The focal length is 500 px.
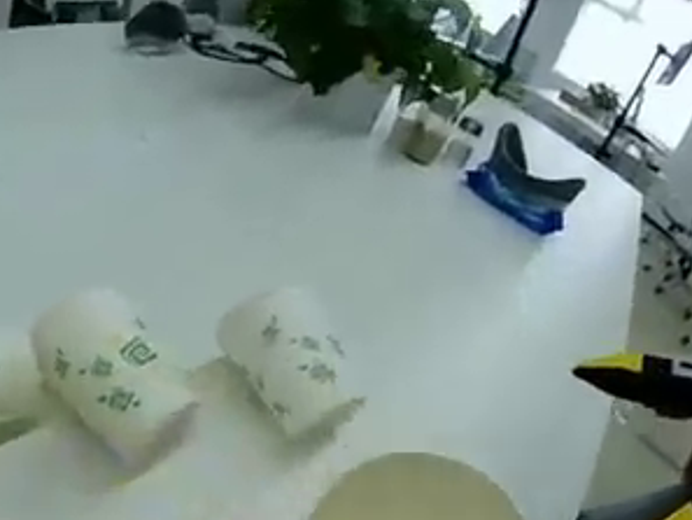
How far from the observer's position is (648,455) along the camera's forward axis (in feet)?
5.736

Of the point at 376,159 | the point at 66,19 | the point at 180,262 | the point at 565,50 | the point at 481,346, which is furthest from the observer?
the point at 565,50

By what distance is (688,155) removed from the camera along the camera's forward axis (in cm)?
423.5

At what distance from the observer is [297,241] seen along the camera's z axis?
0.470 m

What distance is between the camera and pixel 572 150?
1609 mm

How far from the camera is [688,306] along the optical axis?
3.374 metres

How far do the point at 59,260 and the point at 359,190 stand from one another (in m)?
0.380

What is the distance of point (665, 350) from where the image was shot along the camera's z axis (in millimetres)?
2550

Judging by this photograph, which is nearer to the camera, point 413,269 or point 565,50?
point 413,269

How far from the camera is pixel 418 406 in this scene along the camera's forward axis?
35.1 centimetres

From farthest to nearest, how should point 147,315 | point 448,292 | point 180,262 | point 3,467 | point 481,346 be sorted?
point 448,292
point 481,346
point 180,262
point 147,315
point 3,467

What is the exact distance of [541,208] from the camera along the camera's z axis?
733 mm

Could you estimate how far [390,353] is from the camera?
0.389 metres

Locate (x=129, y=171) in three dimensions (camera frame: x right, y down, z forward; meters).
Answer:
(-0.220, -0.095, 0.467)

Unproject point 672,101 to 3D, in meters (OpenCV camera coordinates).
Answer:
(3.503, -1.739, 4.225)

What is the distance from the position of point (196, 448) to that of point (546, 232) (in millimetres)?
647

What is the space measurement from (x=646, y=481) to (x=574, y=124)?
2.332m

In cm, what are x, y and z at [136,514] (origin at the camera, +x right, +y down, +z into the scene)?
(-10.6, 13.0, 21.2)

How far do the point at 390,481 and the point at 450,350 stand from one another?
1.019 feet

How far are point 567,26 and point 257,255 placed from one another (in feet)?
18.586

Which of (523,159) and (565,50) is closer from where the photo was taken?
(523,159)

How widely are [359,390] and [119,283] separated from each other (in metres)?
0.196
